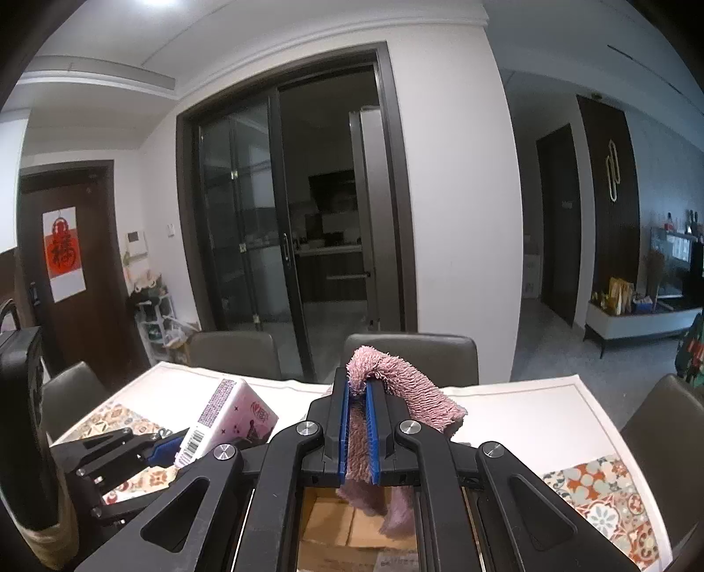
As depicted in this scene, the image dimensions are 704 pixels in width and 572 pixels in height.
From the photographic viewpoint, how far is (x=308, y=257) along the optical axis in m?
3.48

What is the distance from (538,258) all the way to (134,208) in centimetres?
434.0

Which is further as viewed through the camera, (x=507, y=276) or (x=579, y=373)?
(x=579, y=373)

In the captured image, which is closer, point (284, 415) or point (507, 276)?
point (284, 415)

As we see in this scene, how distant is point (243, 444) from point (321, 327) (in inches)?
108.55

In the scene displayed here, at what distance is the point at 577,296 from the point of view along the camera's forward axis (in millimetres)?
2055

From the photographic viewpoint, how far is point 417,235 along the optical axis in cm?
130.0

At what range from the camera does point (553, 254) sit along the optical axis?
2.54 m

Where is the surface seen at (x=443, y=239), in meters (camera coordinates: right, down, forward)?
(0.435, -0.319, 1.273)

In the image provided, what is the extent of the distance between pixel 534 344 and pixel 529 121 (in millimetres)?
2668

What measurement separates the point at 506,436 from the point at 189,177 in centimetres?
218.6

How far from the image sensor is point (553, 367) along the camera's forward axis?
164.3cm

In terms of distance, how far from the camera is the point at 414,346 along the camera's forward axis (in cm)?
67.6

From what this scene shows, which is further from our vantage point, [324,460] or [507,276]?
[507,276]

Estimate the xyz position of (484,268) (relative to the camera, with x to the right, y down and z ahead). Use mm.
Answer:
(655, -179, 1266)

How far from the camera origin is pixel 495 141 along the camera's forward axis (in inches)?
41.04

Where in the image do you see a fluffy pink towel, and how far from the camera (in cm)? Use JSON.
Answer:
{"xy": [396, 387], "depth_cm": 12.4}

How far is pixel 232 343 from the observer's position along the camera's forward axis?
2.643ft
